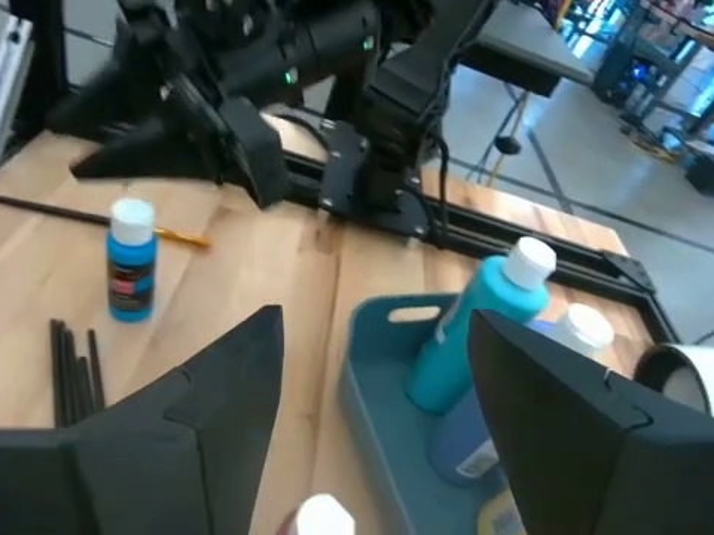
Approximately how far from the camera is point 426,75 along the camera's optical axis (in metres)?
0.45

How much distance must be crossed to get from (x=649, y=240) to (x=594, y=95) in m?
2.54

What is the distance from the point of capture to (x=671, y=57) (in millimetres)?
4119

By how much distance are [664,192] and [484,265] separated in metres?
3.84

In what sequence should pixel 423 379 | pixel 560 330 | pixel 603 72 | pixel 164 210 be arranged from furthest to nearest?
pixel 603 72, pixel 164 210, pixel 423 379, pixel 560 330

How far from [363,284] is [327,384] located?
127mm

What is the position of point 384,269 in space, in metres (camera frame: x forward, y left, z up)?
(0.505, -0.028, -0.002)

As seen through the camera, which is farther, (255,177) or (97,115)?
(97,115)

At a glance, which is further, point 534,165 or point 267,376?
point 534,165

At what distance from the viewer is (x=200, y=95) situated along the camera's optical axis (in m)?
0.24

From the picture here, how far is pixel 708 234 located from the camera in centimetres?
319.5

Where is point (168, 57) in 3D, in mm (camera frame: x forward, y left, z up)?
(272, 108, 121)

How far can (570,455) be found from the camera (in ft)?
0.23

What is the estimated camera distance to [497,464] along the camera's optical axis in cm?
34.1

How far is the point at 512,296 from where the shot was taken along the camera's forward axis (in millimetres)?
309

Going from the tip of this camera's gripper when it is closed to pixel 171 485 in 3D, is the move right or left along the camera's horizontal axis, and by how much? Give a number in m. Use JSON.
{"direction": "left", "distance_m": 0.026}

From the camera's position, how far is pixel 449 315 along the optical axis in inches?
13.85

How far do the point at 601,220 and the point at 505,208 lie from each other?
2.47 metres

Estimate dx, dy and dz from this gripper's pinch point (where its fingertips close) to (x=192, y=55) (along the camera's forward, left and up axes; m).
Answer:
(0.155, 0.098, 0.137)

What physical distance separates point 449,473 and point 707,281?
9.831 ft

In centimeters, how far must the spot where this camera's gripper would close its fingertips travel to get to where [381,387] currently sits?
29.4

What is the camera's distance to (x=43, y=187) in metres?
0.43

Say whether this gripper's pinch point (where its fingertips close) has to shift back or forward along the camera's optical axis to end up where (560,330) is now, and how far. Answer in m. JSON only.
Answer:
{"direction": "forward", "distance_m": 0.163}

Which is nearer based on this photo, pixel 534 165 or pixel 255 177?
pixel 255 177

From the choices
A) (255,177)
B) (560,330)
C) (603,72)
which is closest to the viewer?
(255,177)

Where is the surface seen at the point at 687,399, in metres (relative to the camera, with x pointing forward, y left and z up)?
(0.366, -0.246, -0.098)

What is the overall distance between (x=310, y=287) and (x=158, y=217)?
6.26 inches
